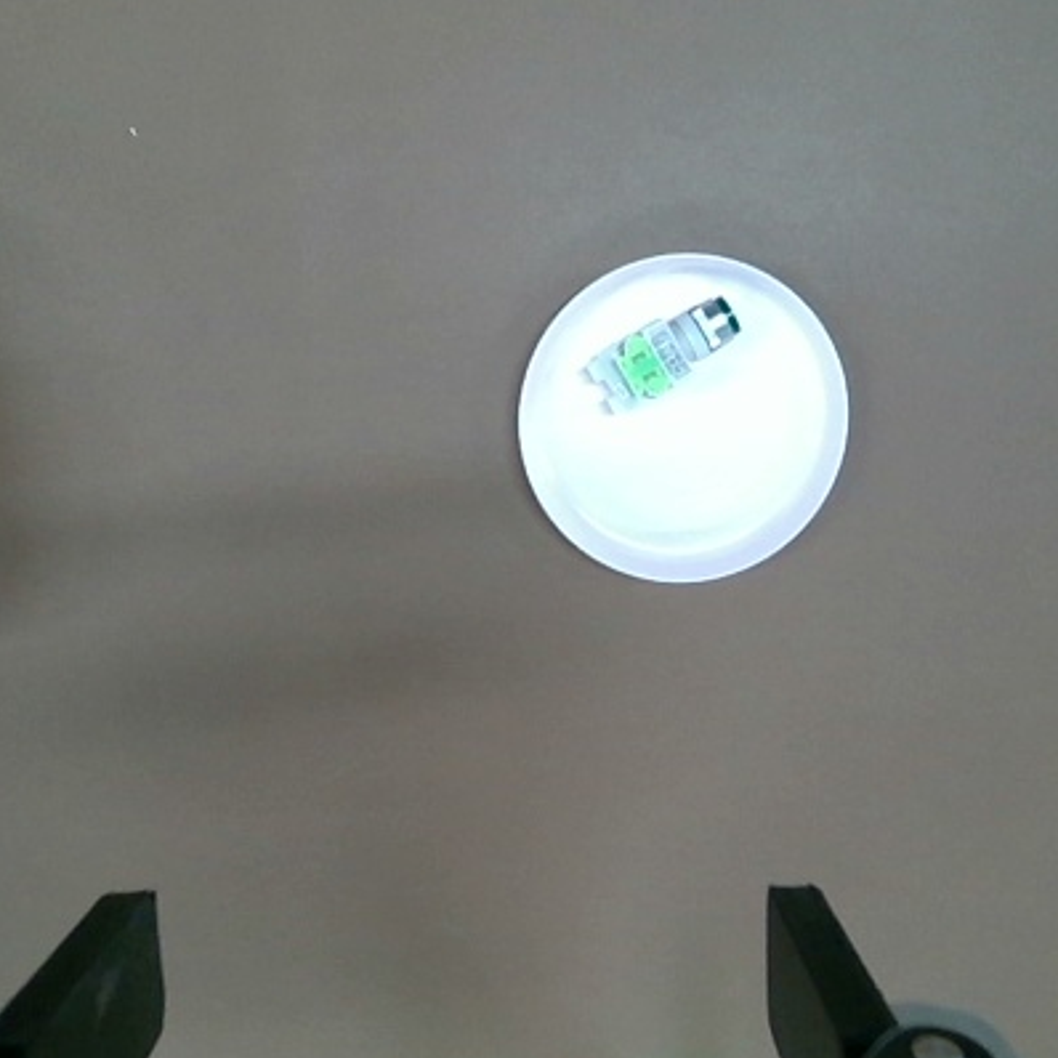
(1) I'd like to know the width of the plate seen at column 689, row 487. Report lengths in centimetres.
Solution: 18.3 centimetres
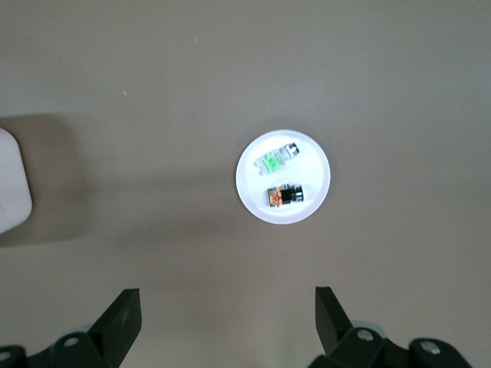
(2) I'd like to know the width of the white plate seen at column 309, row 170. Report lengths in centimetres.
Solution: 18.4 centimetres
